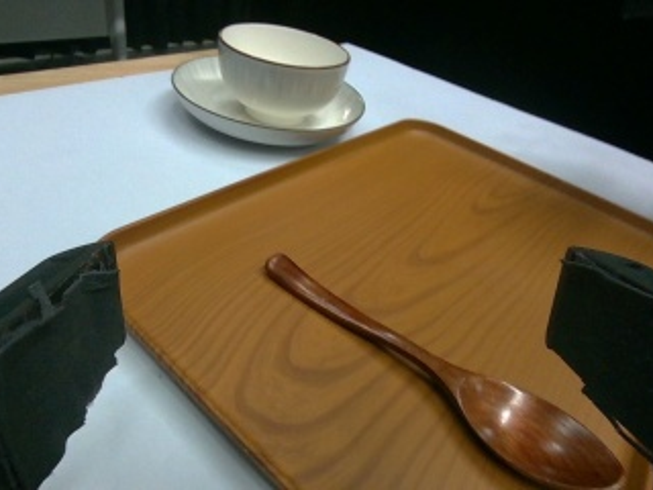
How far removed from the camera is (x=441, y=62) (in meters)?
1.323

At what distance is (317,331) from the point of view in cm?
22.9

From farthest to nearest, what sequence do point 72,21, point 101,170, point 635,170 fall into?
point 72,21 → point 635,170 → point 101,170

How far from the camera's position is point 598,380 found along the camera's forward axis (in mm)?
83

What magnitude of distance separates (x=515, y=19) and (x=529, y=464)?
124.0 cm

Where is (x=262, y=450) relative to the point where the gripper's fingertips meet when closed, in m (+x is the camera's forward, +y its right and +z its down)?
(0.060, -0.027, 0.074)

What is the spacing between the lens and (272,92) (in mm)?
356

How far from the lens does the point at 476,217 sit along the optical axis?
356 millimetres

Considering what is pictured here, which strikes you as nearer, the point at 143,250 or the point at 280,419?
the point at 280,419

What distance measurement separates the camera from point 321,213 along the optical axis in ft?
1.036

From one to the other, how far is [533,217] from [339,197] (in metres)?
0.163

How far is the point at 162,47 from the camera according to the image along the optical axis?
95.90 inches

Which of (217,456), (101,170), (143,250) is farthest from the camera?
(101,170)

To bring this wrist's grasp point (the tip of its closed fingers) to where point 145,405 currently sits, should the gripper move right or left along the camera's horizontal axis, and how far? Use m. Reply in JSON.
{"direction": "left", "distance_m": 0.076}

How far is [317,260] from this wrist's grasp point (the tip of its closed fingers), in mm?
160

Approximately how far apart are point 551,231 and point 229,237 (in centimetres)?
25.3

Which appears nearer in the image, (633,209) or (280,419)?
(280,419)

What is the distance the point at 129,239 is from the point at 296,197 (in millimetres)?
125

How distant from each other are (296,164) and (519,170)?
0.224 m

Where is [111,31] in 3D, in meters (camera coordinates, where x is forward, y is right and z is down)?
(1.680, -0.850, -0.842)

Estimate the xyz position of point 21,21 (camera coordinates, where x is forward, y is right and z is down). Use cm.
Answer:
(145.7, -106.3, -78.0)

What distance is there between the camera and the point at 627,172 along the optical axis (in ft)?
1.648

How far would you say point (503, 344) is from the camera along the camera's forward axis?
25.0 centimetres

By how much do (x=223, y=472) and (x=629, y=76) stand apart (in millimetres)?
1180

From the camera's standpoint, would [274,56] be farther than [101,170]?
Yes

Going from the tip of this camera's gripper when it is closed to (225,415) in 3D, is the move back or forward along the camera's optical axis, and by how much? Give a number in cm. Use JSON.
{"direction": "forward", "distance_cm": 6.8}

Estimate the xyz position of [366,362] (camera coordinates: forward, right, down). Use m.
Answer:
(0.220, 0.019, 0.058)
